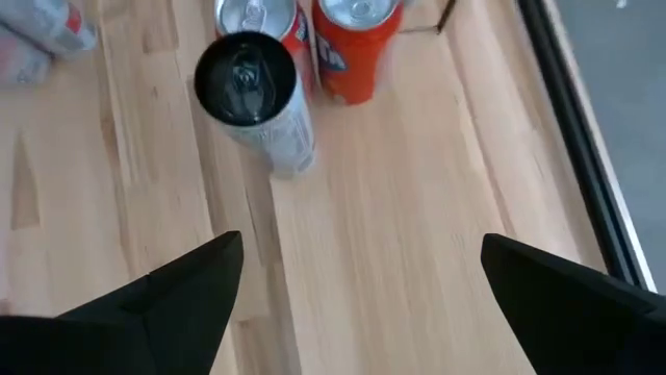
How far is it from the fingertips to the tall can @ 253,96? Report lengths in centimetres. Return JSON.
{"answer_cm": 11.4}

